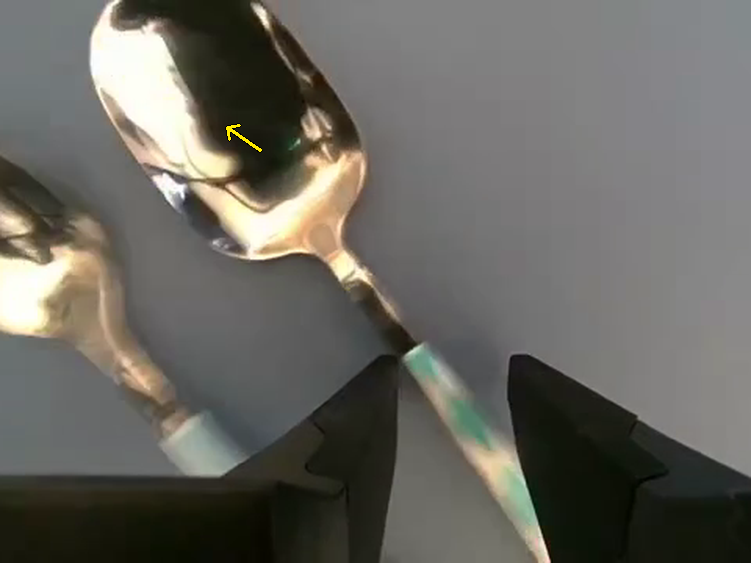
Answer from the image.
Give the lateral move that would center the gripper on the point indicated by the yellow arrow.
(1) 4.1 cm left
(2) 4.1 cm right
1
